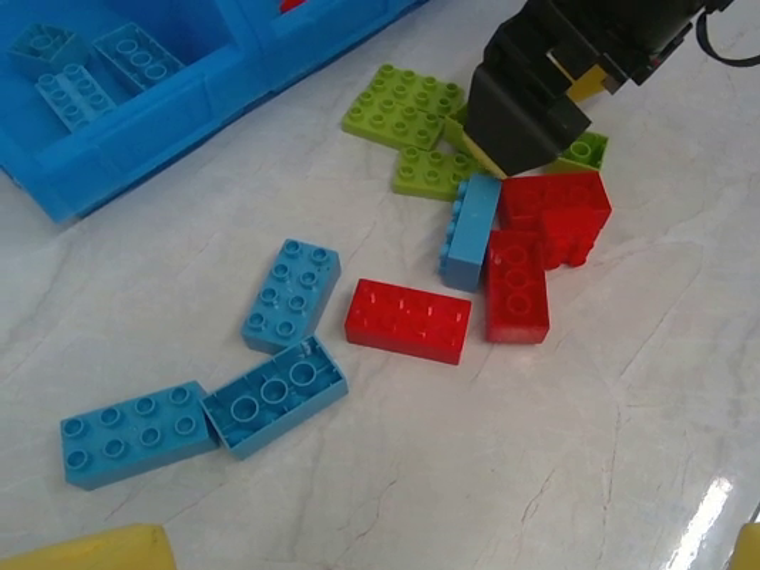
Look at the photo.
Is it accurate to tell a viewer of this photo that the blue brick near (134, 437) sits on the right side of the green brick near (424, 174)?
no
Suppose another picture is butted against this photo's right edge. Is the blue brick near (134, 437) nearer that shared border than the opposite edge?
no
